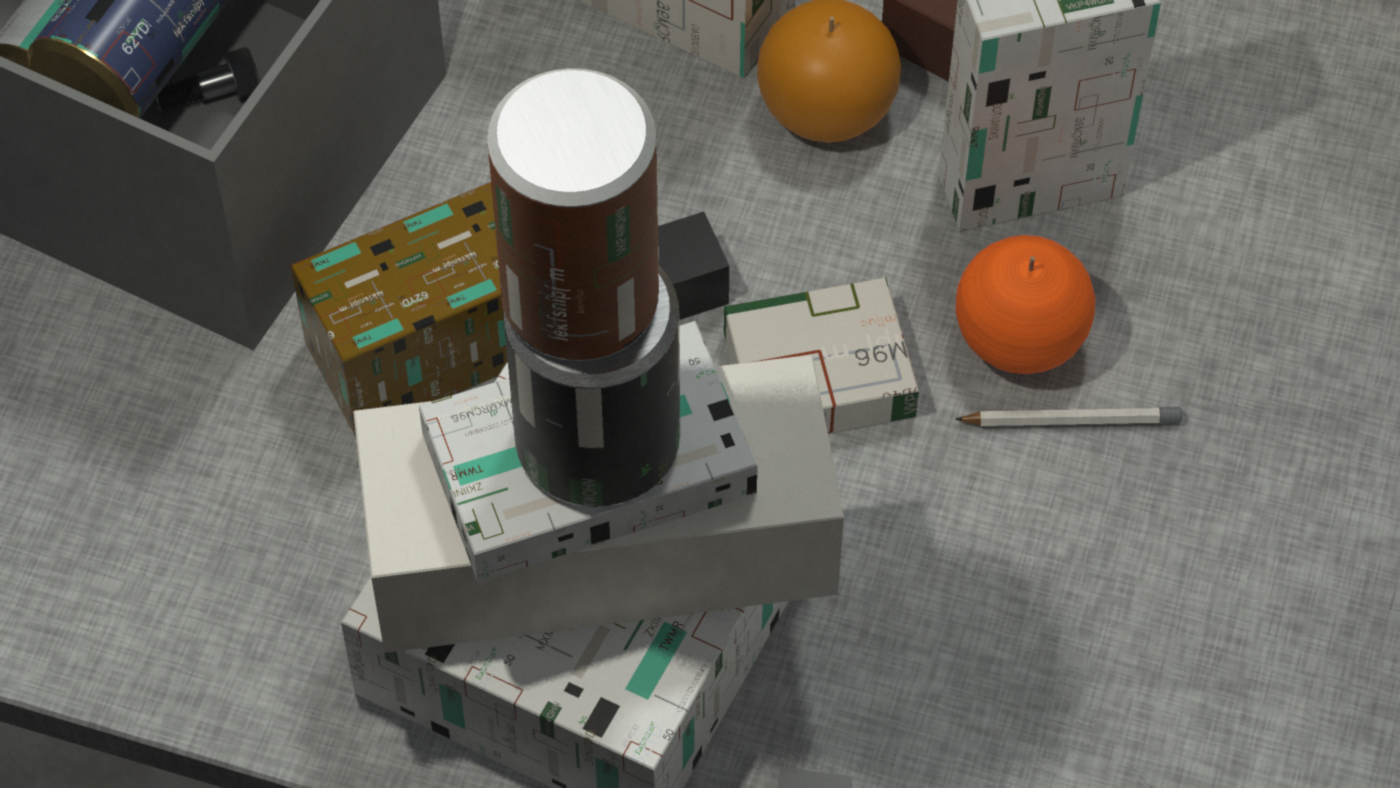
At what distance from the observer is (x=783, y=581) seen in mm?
1560

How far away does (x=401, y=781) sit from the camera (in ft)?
5.300

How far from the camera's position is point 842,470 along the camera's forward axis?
1.705m

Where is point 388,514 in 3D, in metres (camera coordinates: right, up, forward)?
(-0.141, -0.054, 1.516)

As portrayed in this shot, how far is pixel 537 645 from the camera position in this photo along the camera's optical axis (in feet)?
5.140

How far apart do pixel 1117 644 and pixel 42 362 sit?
1.870 ft

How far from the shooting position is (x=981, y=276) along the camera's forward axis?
169.6cm

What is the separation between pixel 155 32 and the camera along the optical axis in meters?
1.705

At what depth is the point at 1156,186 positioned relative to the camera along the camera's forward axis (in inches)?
70.69

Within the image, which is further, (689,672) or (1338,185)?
(1338,185)

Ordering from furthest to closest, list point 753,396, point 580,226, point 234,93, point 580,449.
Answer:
point 234,93 → point 753,396 → point 580,449 → point 580,226

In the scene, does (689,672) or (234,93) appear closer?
(689,672)

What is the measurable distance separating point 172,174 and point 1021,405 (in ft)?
1.465

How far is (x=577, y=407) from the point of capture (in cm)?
141.0

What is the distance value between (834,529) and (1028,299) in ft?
0.719

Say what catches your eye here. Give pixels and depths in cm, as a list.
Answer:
- cube [694, 264]: 172.6 cm
- box [839, 346]: 171.1 cm

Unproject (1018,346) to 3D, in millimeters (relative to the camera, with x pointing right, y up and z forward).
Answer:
(160, 24, 1690)

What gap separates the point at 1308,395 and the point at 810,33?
0.320 m
